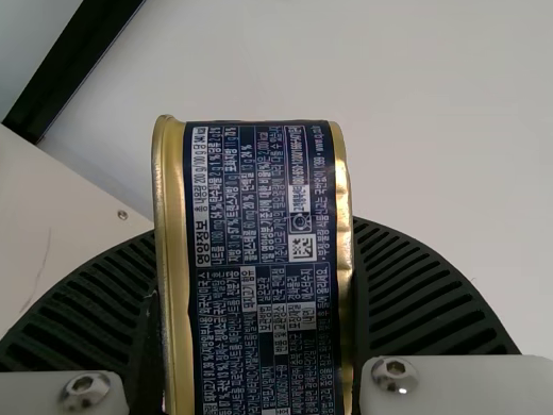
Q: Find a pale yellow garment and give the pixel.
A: I don't see the pale yellow garment anywhere in the frame.
Q: Locate a can and estimate the distance from the camera (inches).
A: (267, 289), 4.0 inches
Q: What depth does the camera see the surface at (162, 271) at, in inches?
A: 3.9 inches
